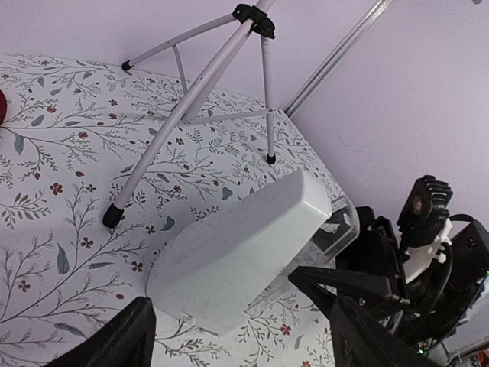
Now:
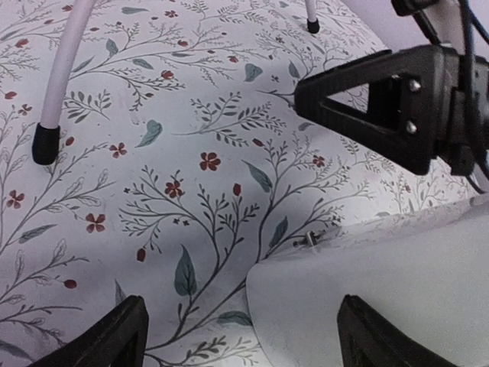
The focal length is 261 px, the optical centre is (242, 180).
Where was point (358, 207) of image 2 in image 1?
hidden
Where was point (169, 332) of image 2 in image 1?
[173, 331]
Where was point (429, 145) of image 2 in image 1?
moved
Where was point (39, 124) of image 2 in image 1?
[113, 204]
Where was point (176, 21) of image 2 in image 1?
[182, 148]
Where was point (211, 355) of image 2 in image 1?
[194, 349]
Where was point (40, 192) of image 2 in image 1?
[104, 242]
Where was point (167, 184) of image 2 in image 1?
hidden
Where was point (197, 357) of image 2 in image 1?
[187, 348]
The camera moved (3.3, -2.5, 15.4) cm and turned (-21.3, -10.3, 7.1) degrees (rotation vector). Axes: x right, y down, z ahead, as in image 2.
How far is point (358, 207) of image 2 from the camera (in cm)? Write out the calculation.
Same point in image 1: hidden, so can't triangulate
Estimated depth ≈ 23.2 cm
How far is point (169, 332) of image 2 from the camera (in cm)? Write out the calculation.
Same point in image 1: (173, 331)
Lens distortion: too large to triangulate
Estimated depth ≈ 13.5 cm
